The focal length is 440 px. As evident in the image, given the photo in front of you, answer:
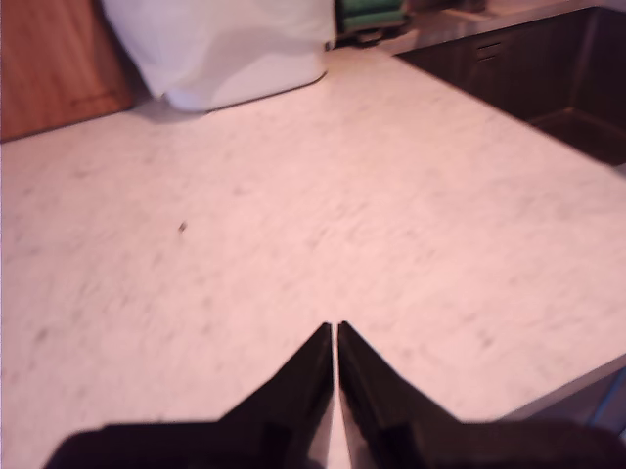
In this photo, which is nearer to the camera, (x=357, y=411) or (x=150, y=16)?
(x=357, y=411)

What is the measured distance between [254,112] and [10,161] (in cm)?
25.2

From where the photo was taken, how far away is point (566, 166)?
14.35 inches

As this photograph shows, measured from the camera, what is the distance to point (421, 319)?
0.841 ft

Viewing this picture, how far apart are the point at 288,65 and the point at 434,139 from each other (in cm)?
20.0

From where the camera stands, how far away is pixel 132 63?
21.48 inches

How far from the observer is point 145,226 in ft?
1.131

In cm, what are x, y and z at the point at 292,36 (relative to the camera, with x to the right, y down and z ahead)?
(-3.4, -22.6, 48.4)

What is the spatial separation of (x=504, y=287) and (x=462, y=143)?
0.599 ft

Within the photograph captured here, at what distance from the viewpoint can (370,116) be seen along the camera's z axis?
464 mm

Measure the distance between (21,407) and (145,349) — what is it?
0.066 metres

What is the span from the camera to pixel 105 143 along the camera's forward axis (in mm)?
463

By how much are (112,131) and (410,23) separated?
0.468 m

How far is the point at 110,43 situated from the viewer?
486 millimetres

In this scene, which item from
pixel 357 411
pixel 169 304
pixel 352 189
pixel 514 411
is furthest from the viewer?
pixel 352 189

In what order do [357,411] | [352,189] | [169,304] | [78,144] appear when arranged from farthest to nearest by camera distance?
[78,144]
[352,189]
[169,304]
[357,411]

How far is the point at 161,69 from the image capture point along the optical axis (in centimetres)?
44.8

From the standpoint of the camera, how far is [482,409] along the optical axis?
21.2cm

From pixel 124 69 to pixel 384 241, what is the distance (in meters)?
0.418

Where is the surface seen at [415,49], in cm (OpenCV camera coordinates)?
(13.3, -28.6, 65.2)

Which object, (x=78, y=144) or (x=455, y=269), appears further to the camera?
(x=78, y=144)

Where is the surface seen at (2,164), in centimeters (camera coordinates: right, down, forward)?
(-32.3, -7.9, 44.6)

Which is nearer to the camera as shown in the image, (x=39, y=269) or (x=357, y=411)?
(x=357, y=411)
